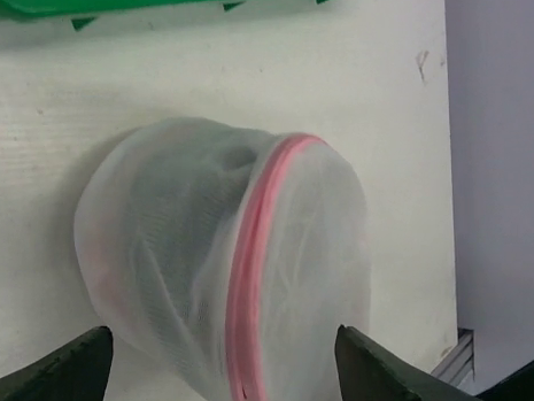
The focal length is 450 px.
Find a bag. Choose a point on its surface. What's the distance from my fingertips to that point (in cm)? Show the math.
Where the fingertips would meet: pixel (229, 329), depth ≈ 14.8 cm
Bag: pixel (222, 251), depth ≈ 18.4 cm
Forward = object depth − fingertip depth = 18.4 − 14.8 = 3.6 cm
Right of the fingertips ≈ -0.5 cm
Down from the fingertips ≈ -2.6 cm
Distance = √(forward² + right² + down²) = √(3.6² + (-0.5)² + (-2.6)²) = 4.5 cm
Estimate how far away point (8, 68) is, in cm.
23.6
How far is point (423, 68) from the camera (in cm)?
59.7
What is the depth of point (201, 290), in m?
0.190
